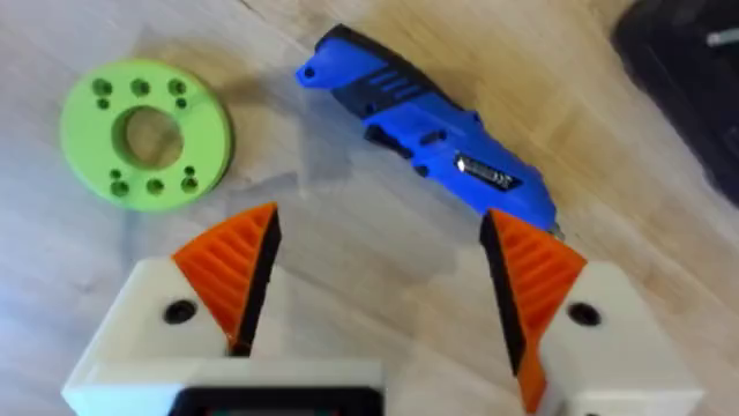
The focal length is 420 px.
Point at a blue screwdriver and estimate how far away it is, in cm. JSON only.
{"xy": [427, 133], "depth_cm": 26.3}
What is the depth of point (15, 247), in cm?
26.1
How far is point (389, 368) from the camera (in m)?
0.343
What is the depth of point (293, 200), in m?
0.293
